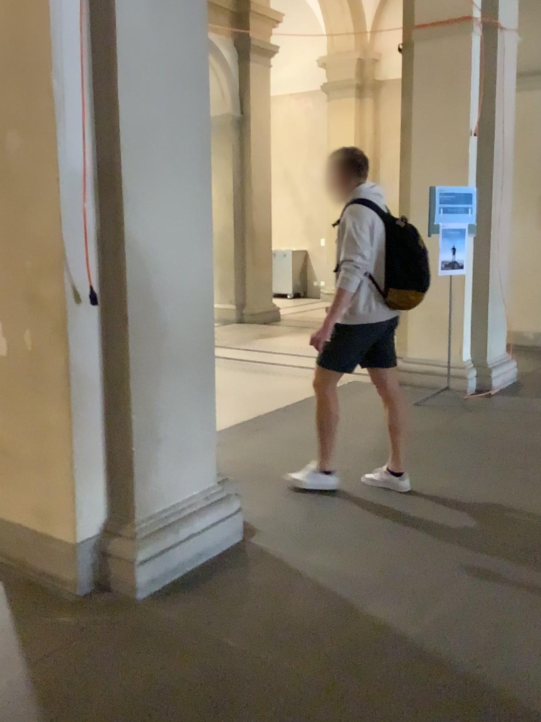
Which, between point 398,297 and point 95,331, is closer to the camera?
point 95,331

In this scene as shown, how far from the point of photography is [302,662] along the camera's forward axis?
258 cm

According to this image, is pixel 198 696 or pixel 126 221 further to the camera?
pixel 126 221

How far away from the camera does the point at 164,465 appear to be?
10.6ft

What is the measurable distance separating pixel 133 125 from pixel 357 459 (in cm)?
258

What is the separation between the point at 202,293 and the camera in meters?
3.30

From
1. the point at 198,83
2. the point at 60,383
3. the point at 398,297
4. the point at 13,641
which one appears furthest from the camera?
the point at 398,297

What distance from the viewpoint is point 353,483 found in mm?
4241

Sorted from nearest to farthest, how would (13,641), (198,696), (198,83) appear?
(198,696), (13,641), (198,83)

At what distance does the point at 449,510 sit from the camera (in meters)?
3.88

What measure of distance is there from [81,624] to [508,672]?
1.56 m

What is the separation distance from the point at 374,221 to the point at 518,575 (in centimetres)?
185

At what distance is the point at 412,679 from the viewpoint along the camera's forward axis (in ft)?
8.13

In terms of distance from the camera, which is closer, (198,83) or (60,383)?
(60,383)

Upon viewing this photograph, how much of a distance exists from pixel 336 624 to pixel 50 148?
215 cm

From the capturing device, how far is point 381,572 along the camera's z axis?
10.6ft

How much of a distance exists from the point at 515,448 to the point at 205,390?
7.84 ft

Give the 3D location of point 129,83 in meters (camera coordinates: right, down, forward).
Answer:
(-0.55, -1.08, 2.80)

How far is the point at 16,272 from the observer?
118 inches

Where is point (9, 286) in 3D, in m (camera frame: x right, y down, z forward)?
(-1.08, -0.31, 3.02)

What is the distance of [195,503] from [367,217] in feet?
5.62

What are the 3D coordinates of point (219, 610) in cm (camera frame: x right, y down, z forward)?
(-20, 98, 293)

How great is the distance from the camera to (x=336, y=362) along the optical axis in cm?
394
